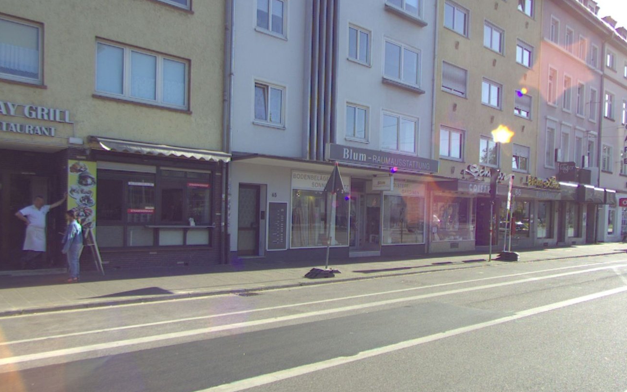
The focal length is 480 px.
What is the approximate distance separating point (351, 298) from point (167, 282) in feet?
13.5

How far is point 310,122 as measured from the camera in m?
16.3

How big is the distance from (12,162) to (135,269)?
4047 millimetres

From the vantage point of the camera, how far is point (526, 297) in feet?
32.4

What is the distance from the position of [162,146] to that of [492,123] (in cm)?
1808

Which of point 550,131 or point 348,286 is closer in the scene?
point 348,286

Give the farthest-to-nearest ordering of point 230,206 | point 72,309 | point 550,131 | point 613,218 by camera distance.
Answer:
point 613,218, point 550,131, point 230,206, point 72,309

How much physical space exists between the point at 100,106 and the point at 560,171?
27.7 meters

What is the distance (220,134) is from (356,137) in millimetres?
5788

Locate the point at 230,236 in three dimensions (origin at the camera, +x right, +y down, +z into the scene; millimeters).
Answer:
(-2492, 1158, 14164)

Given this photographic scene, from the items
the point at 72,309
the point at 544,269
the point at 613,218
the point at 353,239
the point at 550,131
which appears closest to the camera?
the point at 72,309

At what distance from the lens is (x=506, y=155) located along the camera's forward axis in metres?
25.7

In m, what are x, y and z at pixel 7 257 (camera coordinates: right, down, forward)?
(-7.70, 1.48, 11.70)

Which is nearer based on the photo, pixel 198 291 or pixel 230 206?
pixel 198 291

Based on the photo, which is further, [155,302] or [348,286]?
[348,286]

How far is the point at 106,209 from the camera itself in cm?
1649

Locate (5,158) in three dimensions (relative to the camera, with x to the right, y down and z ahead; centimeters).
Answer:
(-772, -92, 1174)

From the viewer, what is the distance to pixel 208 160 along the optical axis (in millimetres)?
13780

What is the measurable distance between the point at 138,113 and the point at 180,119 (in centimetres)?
118

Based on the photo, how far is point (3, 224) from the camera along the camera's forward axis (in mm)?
11687

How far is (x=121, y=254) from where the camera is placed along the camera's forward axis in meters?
12.1

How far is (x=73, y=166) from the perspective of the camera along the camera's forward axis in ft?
37.1

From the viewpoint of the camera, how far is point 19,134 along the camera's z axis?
1059cm
